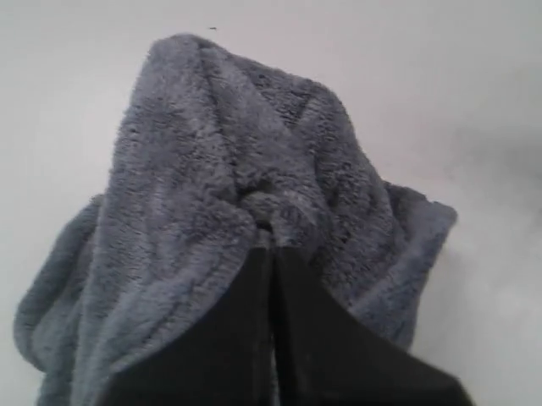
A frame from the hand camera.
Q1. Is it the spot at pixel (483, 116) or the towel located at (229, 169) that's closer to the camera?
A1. the towel located at (229, 169)

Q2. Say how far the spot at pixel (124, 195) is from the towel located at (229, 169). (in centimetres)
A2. 4.6 centimetres

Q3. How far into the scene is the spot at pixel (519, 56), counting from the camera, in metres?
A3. 0.329 metres

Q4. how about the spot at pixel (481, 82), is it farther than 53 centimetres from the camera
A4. no

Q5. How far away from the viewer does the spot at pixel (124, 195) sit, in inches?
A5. 7.0 inches

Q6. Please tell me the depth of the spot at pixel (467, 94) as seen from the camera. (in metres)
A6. 0.318 metres

